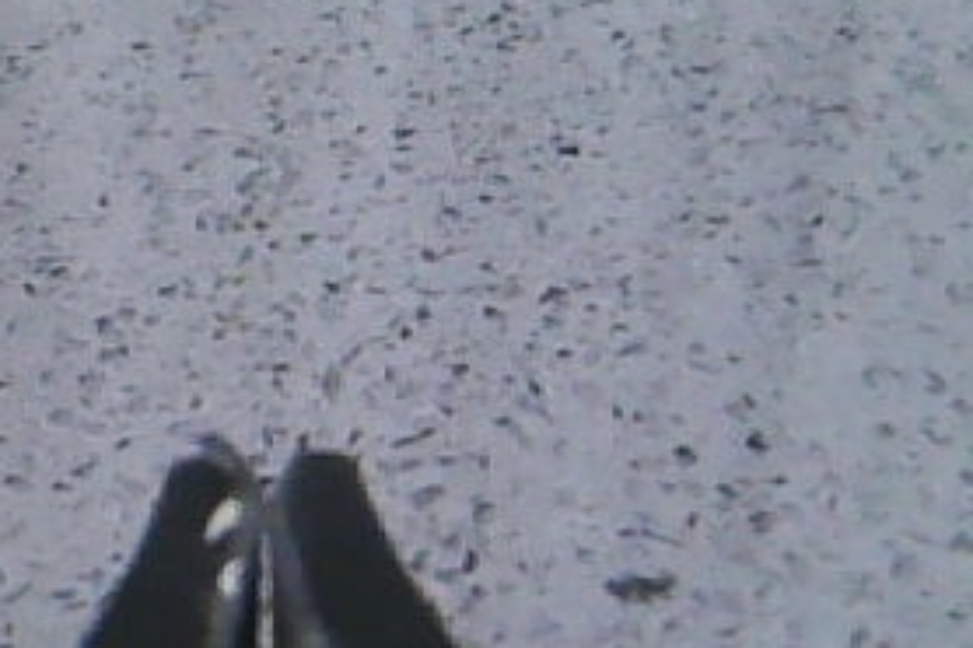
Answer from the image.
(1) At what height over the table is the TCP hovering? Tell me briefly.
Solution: To bring its tips level with the table, the hand must descend 1.5in.
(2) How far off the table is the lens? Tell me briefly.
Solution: The lens's height over the table is 5.3in.
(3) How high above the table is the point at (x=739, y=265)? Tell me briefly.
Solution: The point at (x=739, y=265) is 0.0in above the table.
